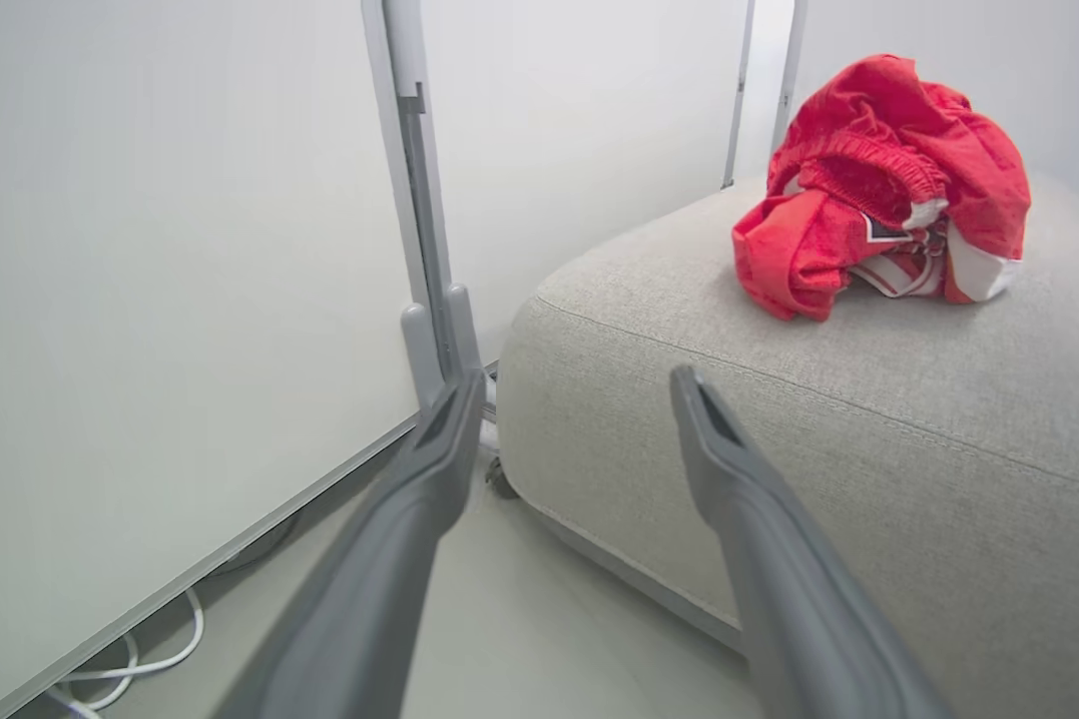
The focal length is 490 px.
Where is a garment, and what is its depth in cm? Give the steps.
Position in the image: (893, 206)
Edge pixels: (862, 60), (890, 296)
Size in pixels = √((890 - 862)² + (296 - 60)²) = 238 px
Actual size ≈ 16.7 cm
Depth = focal length · actual size / size in pixels = 490 · 16.7 / 238 = 34.4 cm
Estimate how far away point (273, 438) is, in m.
0.54
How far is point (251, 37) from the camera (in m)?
0.42
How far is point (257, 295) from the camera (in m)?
0.48
